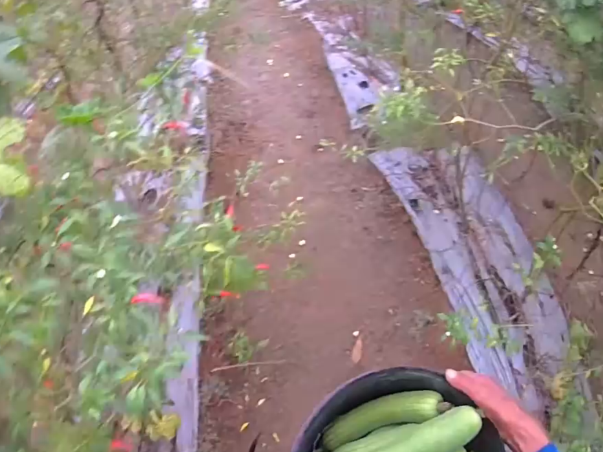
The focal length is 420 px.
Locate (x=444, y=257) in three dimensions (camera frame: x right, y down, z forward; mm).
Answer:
(612, 110, 1730)

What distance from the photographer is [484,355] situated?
1.42 meters

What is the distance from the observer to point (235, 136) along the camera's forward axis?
2.57 metres

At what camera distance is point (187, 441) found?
4.022 ft

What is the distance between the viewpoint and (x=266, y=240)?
108.8cm

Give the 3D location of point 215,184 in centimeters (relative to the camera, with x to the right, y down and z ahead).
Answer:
(-44.6, -22.5, 220.1)

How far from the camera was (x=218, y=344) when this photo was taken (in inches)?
61.04

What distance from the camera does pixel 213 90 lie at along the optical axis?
9.411 feet

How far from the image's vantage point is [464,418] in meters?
0.48

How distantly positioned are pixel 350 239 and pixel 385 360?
63.0 centimetres

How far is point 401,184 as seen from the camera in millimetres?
2068

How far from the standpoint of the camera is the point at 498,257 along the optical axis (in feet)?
5.58

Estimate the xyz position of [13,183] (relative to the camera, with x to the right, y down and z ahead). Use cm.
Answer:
(-33.4, -6.5, 41.6)
